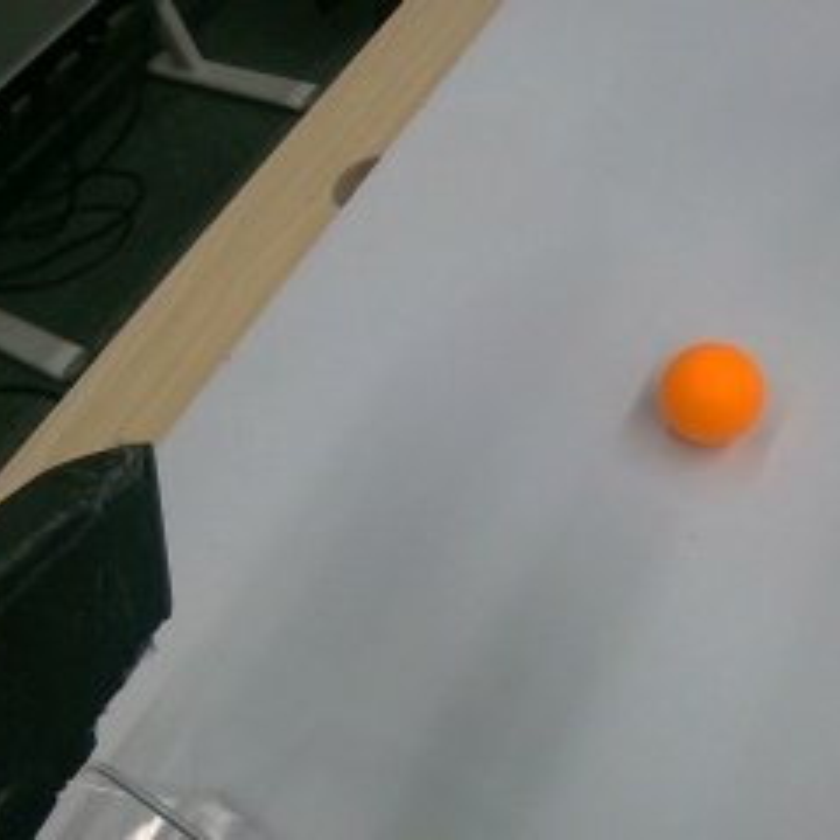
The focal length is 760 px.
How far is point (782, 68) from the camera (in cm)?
42.3
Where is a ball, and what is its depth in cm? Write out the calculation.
Position in the image: (712, 390)
Edges: (656, 393), (764, 393)
Size in the image = 764 - 656 = 108 px
Physical size: about 4.1 cm
Distance from the camera = focal length * physical size / size in the image = 760 * 4.1 / 108 = 28.9 cm
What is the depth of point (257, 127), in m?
1.603
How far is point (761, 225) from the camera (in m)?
0.372
